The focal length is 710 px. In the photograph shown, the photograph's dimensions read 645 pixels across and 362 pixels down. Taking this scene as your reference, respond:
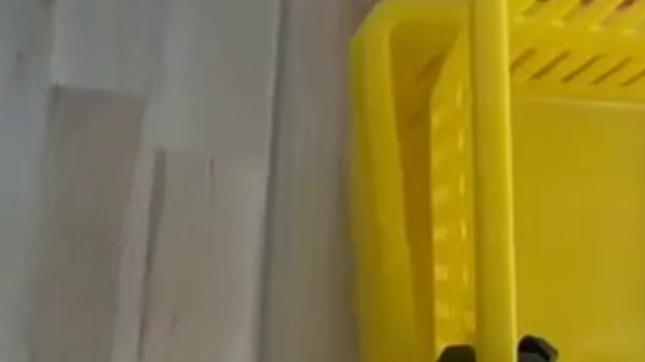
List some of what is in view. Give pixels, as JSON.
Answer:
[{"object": "yellow basket", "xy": [389, 189]}]

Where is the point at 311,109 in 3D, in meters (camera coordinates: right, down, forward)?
(-0.002, -0.017, 0.182)

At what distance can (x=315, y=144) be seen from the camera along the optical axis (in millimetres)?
180

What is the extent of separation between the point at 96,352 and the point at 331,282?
162mm

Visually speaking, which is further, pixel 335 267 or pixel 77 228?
pixel 77 228

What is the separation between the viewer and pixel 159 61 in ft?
1.060

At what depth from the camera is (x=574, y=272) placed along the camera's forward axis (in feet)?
0.545

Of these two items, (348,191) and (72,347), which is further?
(72,347)

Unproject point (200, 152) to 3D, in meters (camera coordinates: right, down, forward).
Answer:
(-0.051, -0.011, 0.321)

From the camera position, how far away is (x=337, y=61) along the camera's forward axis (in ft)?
0.608

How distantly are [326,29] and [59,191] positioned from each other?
16.5 cm

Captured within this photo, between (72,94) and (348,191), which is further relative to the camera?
(72,94)

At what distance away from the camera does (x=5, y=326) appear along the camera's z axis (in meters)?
0.291

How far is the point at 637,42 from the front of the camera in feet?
0.477

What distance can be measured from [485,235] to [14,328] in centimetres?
25.1

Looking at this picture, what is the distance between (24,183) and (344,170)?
173 millimetres

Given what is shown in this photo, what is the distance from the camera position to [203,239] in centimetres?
31.5

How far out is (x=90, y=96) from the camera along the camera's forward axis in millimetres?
314
